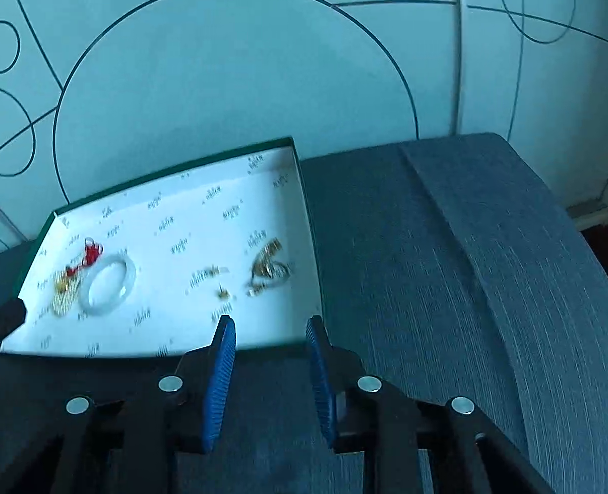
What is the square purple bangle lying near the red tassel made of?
The bangle is round and pale, not square and purple.
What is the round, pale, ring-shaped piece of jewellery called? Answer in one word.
Bangle
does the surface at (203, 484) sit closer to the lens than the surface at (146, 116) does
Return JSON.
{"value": true}
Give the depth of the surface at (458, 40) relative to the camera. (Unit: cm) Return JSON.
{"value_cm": 27.5}
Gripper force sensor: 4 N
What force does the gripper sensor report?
4 N
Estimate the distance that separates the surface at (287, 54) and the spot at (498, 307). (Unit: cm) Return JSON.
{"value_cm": 30.1}
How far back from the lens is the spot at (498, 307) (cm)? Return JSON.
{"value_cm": 19.1}
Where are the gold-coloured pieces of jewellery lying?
The gold-coloured pieces are lying in the shallow box with the white inside.
